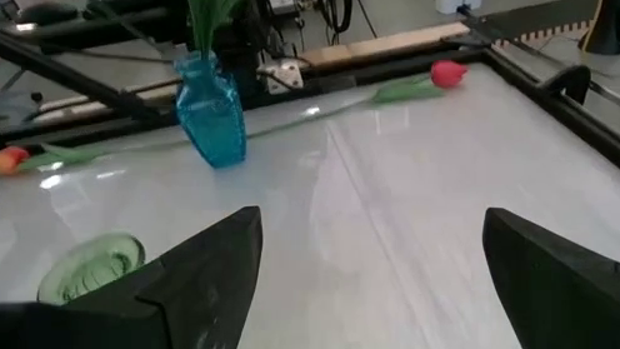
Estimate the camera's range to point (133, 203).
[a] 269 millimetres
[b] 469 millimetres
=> [b] 469 millimetres
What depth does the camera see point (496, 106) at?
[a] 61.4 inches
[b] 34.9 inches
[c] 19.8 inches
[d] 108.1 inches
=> [c] 19.8 inches
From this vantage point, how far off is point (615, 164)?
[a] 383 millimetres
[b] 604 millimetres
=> [a] 383 millimetres
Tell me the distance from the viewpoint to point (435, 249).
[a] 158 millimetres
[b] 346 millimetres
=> [b] 346 millimetres
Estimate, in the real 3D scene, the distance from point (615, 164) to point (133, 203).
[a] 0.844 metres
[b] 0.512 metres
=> [b] 0.512 metres
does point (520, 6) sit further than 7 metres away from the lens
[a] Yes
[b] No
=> [b] No
